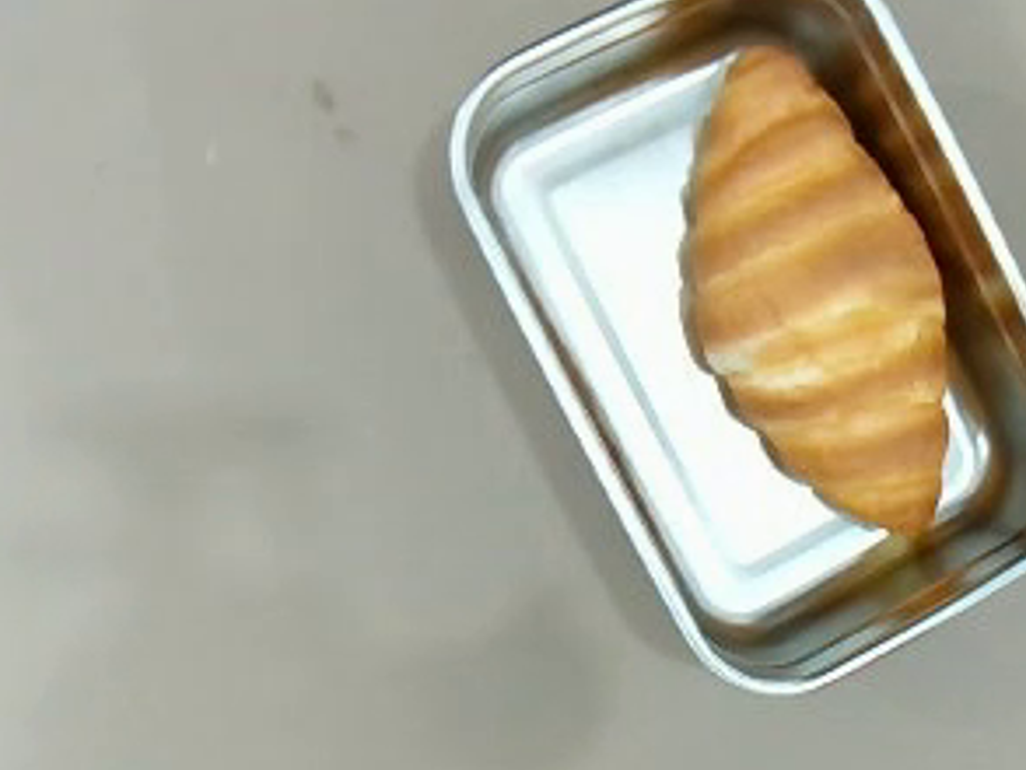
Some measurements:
### What is the true length of the croissant at (814, 288), not its size in pixels? Answer in cm.
Approximately 12.4 cm

### Quick one: is the croissant at (814, 288) under 3 cm wide?
No

